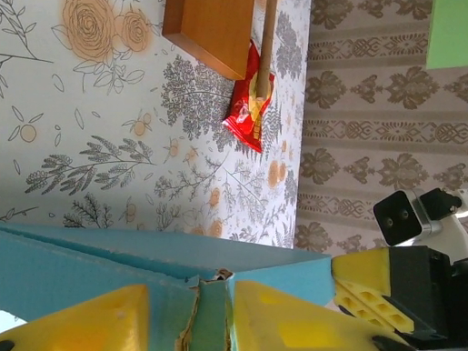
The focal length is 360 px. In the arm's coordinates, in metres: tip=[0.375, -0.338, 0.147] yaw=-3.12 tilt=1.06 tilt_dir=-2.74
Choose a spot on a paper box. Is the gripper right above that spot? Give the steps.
Paper box: at (32, 272)
Spot straight below the gripper: (83, 269)
Error right in the picture ≈ -0.006 m
Error up in the picture ≈ -0.003 m
Picture right, in the arm's axes = (cos(yaw), sin(yaw)) = (cos(-3.12), sin(-3.12)) = (-1.000, -0.022)
Picture up, in the arm's axes = (-sin(yaw), cos(yaw)) = (0.022, -1.000)
Move = error right × picture right + error up × picture up = -0.006 × (-1.000, -0.022) + (-0.003) × (0.022, -1.000) = (0.006, 0.003) m
Target = tip + move = (0.375, -0.338) + (0.006, 0.003) = (0.381, -0.335) m
Distance to move = √(0.006² + 0.003²) = 0.007 m
Lined up (within 0.02 m)? 0.007 < 0.02, so yes
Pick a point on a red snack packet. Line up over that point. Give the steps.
Red snack packet: at (243, 119)
Spot straight below the gripper: (83, 269)
Error right in the picture ≈ 0.283 m
Error up in the picture ≈ 0.053 m
Picture right, in the arm's axes = (cos(yaw), sin(yaw)) = (cos(-3.12), sin(-3.12)) = (-1.000, -0.022)
Picture up, in the arm's axes = (-sin(yaw), cos(yaw)) = (0.022, -1.000)
Move = error right × picture right + error up × picture up = 0.283 × (-1.000, -0.022) + 0.053 × (0.022, -1.000) = (-0.282, -0.059) m
Target = tip + move = (0.375, -0.338) + (-0.282, -0.059) = (0.093, -0.397) m
Distance to move = √((-0.282)² + (-0.059)²) = 0.288 m
Lined up already (within 0.02 m)? 0.288 ≥ 0.02, so no
